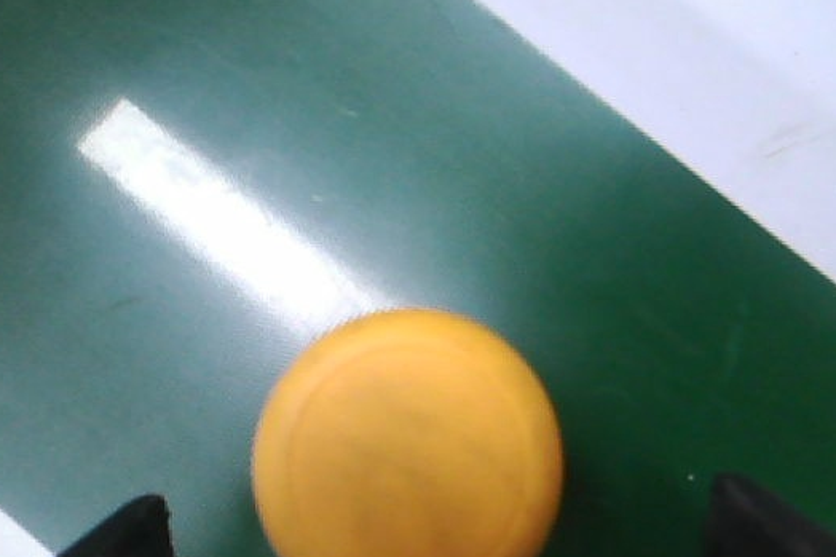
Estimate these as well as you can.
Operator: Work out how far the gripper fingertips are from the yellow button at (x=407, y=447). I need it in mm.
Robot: 18 millimeters
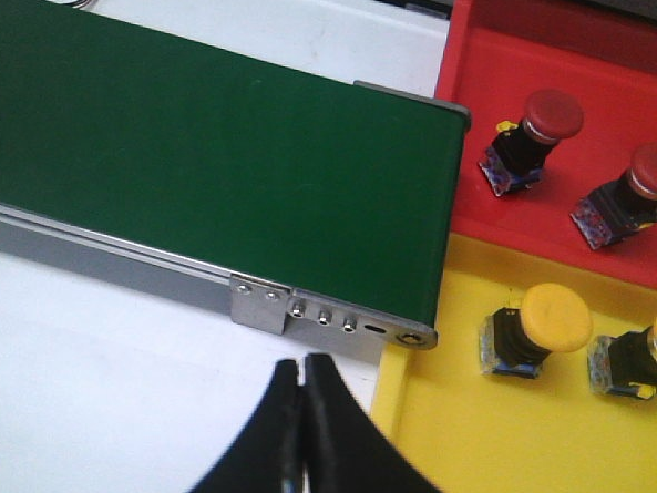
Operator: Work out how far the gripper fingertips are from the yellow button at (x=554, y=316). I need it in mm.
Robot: 212 millimeters
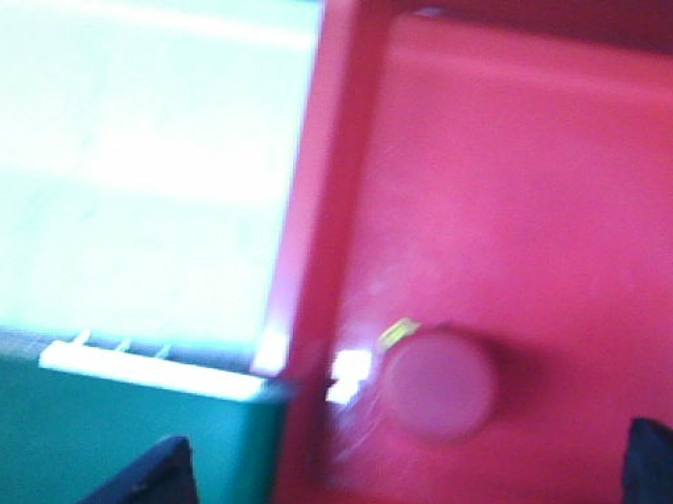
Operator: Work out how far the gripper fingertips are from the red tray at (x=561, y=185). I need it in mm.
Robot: 192 millimeters
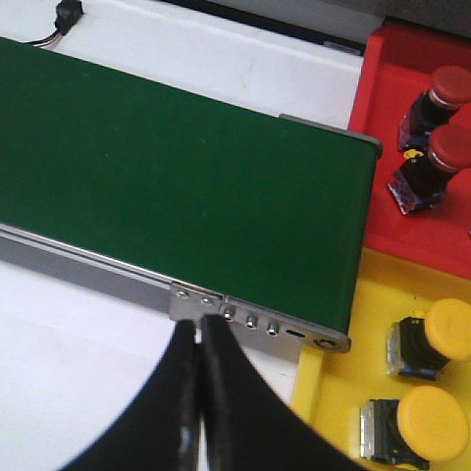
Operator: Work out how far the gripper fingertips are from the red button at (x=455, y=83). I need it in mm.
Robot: 358 millimeters
